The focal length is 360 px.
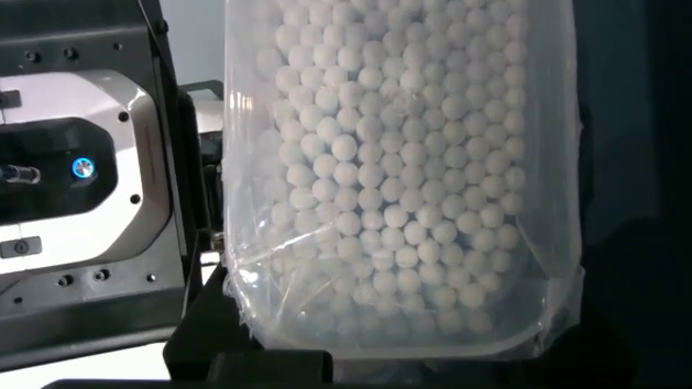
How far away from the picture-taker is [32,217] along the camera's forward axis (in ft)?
0.890

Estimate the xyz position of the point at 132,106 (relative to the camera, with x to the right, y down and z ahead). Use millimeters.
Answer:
(-162, -67, 271)

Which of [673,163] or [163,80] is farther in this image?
[163,80]

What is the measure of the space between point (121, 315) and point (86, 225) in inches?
3.11

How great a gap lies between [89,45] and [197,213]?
0.156 m

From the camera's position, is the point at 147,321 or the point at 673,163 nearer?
the point at 673,163

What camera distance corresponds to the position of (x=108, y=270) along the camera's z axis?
0.283 metres

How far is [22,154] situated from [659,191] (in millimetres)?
394

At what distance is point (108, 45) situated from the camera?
0.926ft

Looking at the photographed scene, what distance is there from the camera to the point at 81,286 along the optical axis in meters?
0.281

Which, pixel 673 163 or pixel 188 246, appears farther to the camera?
pixel 188 246

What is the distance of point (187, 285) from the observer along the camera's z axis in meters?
0.292

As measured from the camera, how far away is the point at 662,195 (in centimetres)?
13.9

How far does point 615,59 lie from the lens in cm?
13.9

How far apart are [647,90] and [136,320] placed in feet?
1.161

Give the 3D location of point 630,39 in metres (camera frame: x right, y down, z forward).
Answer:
(0.111, -0.061, 0.138)

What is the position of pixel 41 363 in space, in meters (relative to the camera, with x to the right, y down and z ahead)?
(-0.242, 0.134, 0.284)

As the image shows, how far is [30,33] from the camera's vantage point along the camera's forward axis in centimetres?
27.9

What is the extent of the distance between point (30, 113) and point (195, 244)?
5.99 inches

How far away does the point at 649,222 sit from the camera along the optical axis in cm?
14.2
